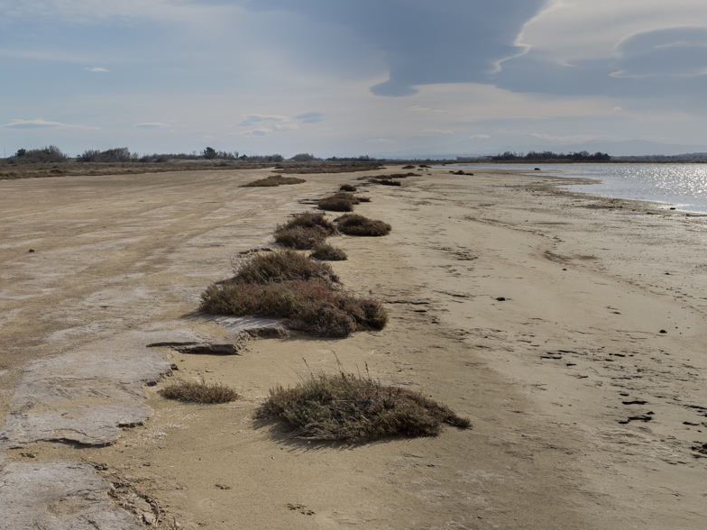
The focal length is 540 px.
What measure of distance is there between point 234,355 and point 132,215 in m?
14.2

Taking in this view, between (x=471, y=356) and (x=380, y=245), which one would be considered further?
(x=380, y=245)

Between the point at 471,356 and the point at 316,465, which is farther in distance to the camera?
the point at 471,356

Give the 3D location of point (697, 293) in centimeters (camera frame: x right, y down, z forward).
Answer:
(570, 47, 913)

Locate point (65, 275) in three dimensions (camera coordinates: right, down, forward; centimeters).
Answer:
(-483, 17, 901)

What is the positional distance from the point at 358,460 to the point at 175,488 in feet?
3.97

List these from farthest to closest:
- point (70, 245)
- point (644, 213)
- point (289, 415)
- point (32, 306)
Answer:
point (644, 213) → point (70, 245) → point (32, 306) → point (289, 415)

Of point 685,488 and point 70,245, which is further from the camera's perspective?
point 70,245

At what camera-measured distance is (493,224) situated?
713 inches

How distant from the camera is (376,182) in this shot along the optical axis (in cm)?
3843

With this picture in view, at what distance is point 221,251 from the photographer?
37.8ft

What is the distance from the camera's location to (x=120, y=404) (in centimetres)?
426

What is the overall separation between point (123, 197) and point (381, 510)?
25250mm

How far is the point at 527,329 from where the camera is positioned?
6.99m

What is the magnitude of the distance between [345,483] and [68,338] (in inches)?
155

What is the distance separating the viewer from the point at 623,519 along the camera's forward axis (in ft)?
10.3

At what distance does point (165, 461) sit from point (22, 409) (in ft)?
4.70

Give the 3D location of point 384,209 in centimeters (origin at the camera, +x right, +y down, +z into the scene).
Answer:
(123, -220, 2157)

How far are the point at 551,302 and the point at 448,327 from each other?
7.53ft

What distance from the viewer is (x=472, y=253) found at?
12.3 meters

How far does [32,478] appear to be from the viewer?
3.21m

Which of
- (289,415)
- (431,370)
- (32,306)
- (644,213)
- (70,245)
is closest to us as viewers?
(289,415)

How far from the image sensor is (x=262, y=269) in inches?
321
